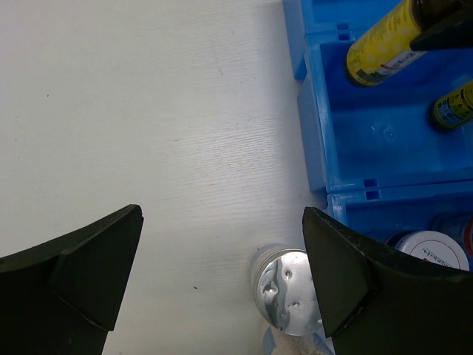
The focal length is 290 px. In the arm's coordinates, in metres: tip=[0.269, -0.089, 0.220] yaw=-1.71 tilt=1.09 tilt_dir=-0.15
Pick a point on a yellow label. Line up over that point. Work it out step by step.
Yellow label: at (381, 53)
Going straight down, the gripper lands at: (225, 228)
Offset right in the picture ≈ 0.115 m
Offset up in the picture ≈ 0.119 m
Picture right, in the arm's axes = (cos(yaw), sin(yaw)) = (cos(-1.71), sin(-1.71)) = (-0.139, -0.990)
Picture up, in the arm's axes = (-sin(yaw), cos(yaw)) = (0.990, -0.139)
Move = offset right × picture right + offset up × picture up = 0.115 × (-0.139, -0.990) + 0.119 × (0.990, -0.139) = (0.102, -0.130) m
New position = tip + move = (0.269, -0.089) + (0.102, -0.130) = (0.371, -0.219) m
Distance to move = √(0.102² + (-0.130)²) = 0.165 m
Lined up before the move (within 0.02 m)? 0.165 ≥ 0.02, so no
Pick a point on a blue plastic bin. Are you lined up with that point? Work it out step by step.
Blue plastic bin: at (372, 134)
Going straight down, the gripper lands at: (225, 228)
Offset right in the picture ≈ 0.186 m
Offset up in the picture ≈ 0.117 m
Picture right, in the arm's axes = (cos(yaw), sin(yaw)) = (cos(-1.71), sin(-1.71)) = (-0.139, -0.990)
Picture up, in the arm's axes = (-sin(yaw), cos(yaw)) = (0.990, -0.139)
Move = offset right × picture right + offset up × picture up = 0.186 × (-0.139, -0.990) + 0.117 × (0.990, -0.139) = (0.090, -0.200) m
New position = tip + move = (0.269, -0.089) + (0.090, -0.200) = (0.359, -0.289) m
Distance to move = √(0.090² + (-0.200)²) = 0.219 m
Lined up (within 0.02 m)? 0.219 ≥ 0.02, so no
